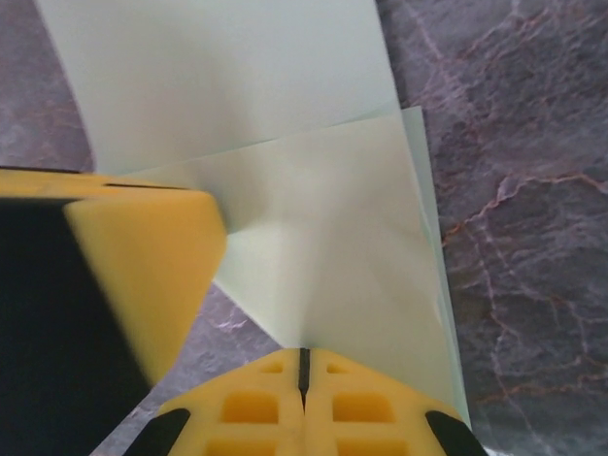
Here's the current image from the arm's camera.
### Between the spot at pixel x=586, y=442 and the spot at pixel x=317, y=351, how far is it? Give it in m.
0.055

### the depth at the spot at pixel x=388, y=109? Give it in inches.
2.8

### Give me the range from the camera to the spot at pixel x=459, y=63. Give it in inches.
2.5

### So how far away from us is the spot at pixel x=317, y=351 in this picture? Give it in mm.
87

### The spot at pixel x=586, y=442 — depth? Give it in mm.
72

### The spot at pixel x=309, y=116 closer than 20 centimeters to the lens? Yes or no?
Yes.

